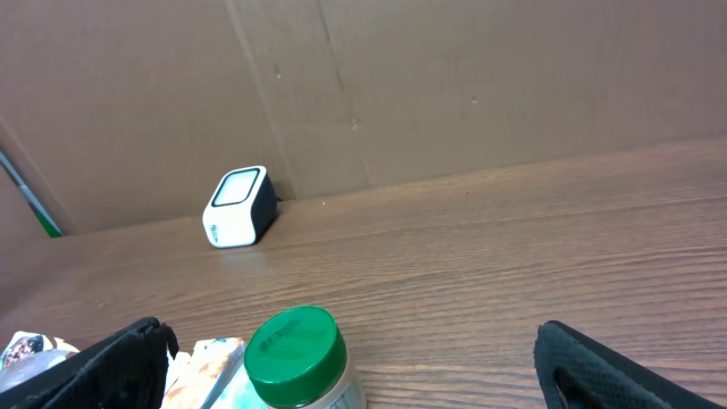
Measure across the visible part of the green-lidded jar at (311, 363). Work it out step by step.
Real size ≈ 6.1 cm
Endpoints: (254, 385), (346, 351)
Apparent size = √((346 − 254)² + (385 − 351)²) = 98 px
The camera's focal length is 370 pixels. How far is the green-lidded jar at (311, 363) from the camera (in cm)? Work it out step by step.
Distance from the camera = focal length × real size ÷ apparent size = 370 × 6.1 ÷ 98 = 23.0 cm
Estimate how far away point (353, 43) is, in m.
0.56
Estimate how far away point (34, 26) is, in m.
0.67
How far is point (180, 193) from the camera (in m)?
0.77
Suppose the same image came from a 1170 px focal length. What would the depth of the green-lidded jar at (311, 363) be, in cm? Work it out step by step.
Distance from the camera = focal length × real size ÷ apparent size = 1170 × 6.1 ÷ 98 = 72.8 cm
